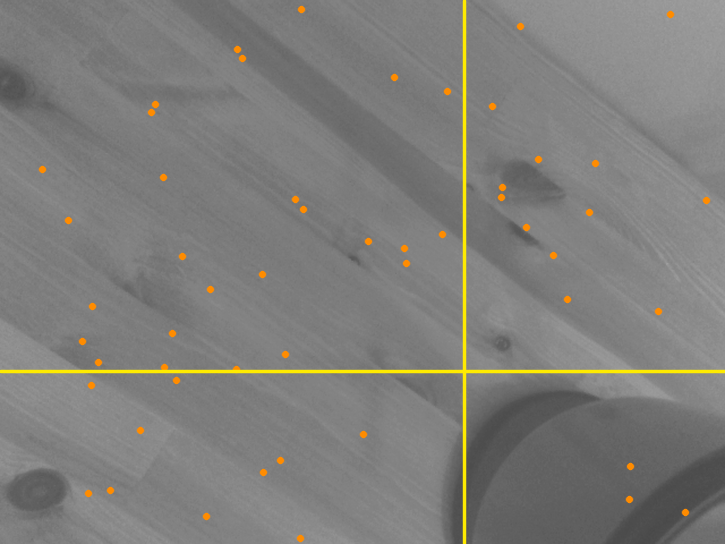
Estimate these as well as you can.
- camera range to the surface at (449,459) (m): 0.420
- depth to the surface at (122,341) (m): 0.372
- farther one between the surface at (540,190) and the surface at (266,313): surface at (540,190)
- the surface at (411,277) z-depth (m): 0.438
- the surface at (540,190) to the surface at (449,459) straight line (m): 0.200
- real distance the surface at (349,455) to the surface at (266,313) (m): 0.096
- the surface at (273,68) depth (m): 0.438
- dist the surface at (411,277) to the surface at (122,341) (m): 0.178
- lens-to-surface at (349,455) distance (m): 0.400
